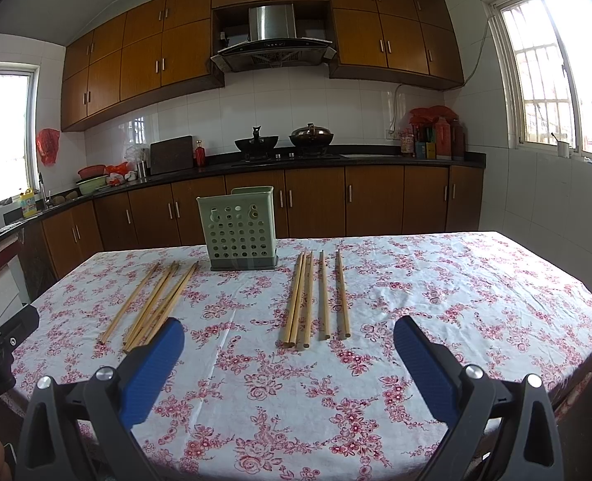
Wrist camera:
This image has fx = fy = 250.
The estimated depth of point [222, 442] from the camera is 6.1 in.
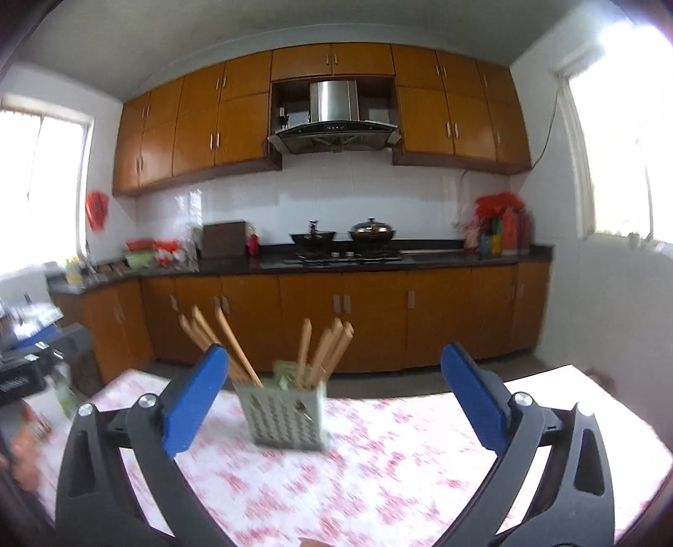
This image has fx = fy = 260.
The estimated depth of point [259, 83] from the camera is 57.7 in.
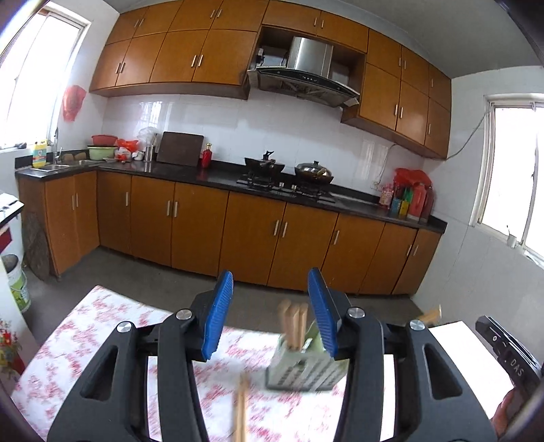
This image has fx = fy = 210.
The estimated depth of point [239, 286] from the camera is 62.2 in.
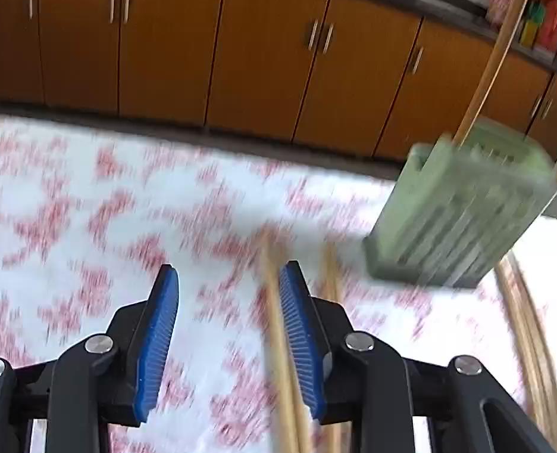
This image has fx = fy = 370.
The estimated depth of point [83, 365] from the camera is 2.6 in.
